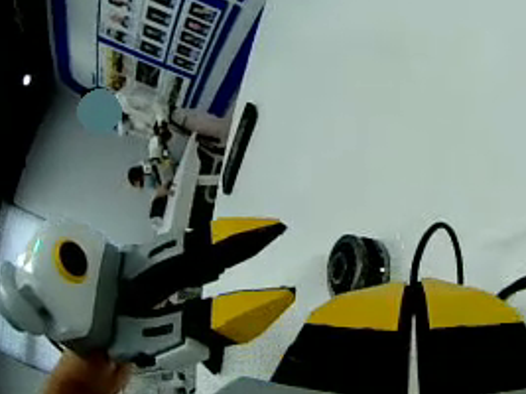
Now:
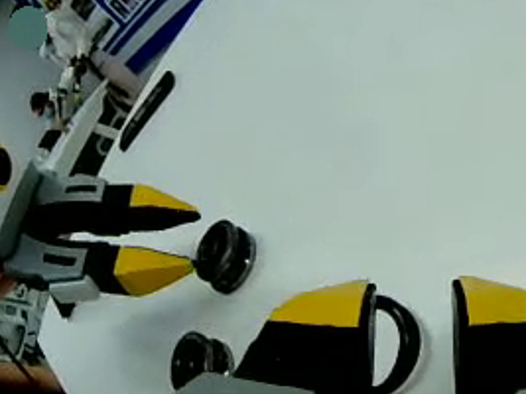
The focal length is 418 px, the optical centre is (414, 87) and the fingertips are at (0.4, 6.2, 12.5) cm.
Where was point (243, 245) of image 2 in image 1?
[374, 254]
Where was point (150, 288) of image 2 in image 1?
[258, 330]
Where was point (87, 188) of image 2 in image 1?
[169, 244]
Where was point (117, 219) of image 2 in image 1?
[206, 266]
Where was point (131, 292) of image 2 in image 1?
[239, 340]
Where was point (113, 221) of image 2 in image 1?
[202, 270]
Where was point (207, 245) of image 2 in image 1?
[337, 266]
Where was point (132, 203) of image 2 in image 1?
[214, 240]
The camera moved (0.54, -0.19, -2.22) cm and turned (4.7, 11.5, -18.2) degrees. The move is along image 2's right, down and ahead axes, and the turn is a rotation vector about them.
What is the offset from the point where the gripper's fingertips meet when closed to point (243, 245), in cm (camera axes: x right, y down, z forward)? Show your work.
In image 1: (374, 254)
Lens distortion: too large to triangulate
Depth ≈ 21.9 cm
Right of the camera ≈ -10.0 cm
Down from the camera ≈ 9.3 cm
From the fingertips = (right, down, depth) − fingertips = (-10.0, 9.3, 21.9) − (0.4, 6.2, 12.5) = (-10.4, 3.1, 9.4) cm
Between the fingers? no
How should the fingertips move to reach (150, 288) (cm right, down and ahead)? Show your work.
In image 1: (258, 330)
Lens distortion: too large to triangulate
Depth ≈ 18.1 cm
Right of the camera ≈ -14.8 cm
Down from the camera ≈ 11.3 cm
From the fingertips = (right, down, depth) − fingertips = (-14.8, 11.3, 18.1) − (0.4, 6.2, 12.5) = (-15.2, 5.1, 5.6) cm
Between the fingers? no
